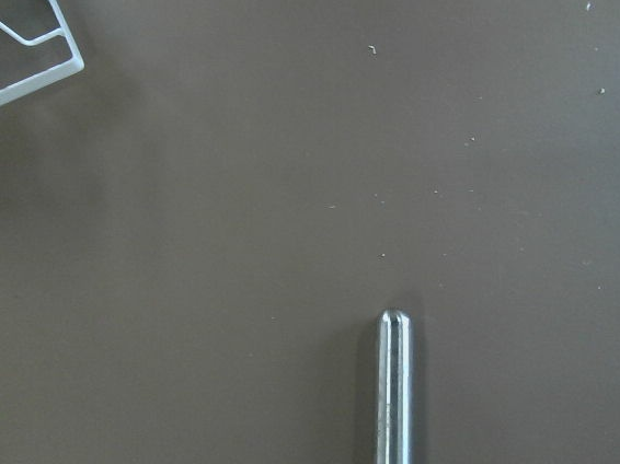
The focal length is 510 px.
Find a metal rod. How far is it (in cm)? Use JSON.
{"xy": [395, 348], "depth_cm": 32.3}
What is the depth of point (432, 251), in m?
0.353
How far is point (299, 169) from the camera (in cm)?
36.0
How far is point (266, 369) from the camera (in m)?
0.331
